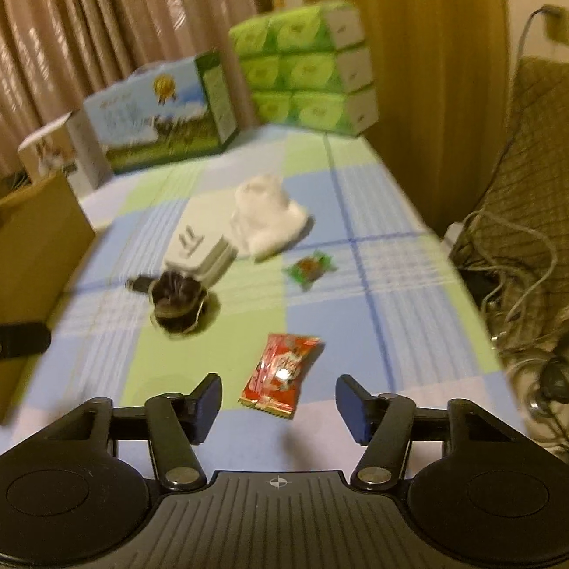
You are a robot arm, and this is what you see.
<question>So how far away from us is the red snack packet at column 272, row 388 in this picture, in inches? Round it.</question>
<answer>Somewhere near 9 inches.</answer>
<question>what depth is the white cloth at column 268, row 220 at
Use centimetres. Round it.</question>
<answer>Roughly 35 centimetres from the viewpoint.</answer>
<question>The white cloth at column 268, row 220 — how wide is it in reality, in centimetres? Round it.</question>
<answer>7 centimetres, roughly.</answer>
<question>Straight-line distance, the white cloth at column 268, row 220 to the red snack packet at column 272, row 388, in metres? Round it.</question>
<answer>Just about 0.19 metres.</answer>
